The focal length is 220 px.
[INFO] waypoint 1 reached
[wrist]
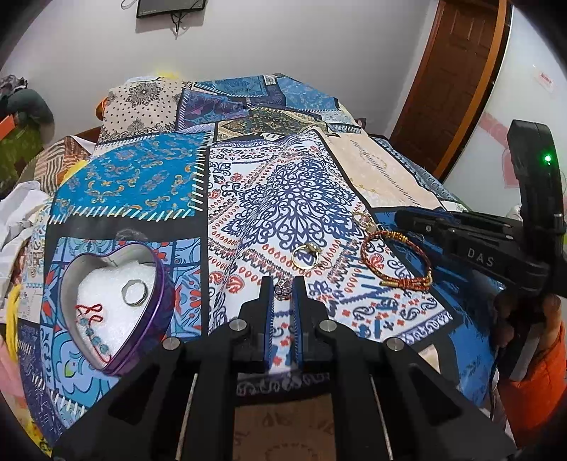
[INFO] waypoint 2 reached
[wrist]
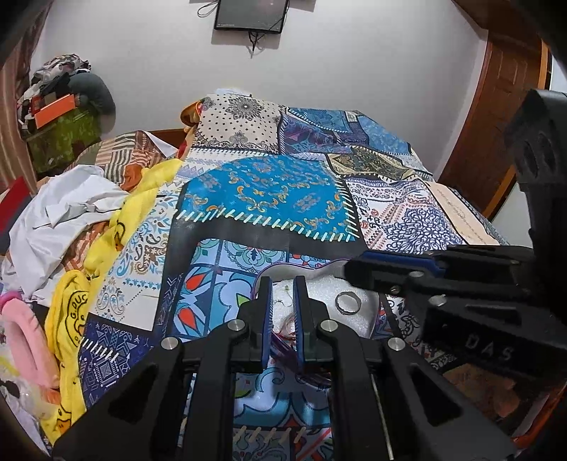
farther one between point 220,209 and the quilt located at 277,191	quilt located at 277,191
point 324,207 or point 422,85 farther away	point 422,85
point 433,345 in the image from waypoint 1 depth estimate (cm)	9.2
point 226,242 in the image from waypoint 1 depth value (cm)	19.5
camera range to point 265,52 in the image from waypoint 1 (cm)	106.9
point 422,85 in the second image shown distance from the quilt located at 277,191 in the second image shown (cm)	185.2
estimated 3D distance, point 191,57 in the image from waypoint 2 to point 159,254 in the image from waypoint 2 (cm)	137.0
